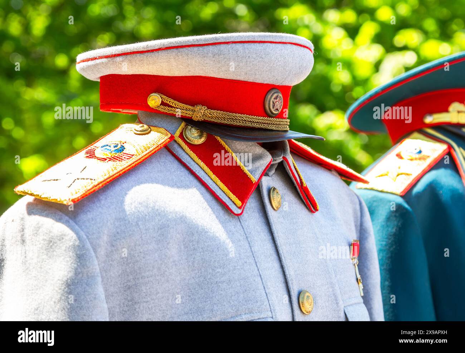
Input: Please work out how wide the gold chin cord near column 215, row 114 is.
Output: ~1.3 cm.
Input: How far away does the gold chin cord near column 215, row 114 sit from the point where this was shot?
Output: ~109.0 cm.
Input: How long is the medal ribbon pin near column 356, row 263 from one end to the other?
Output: ~7.2 cm.
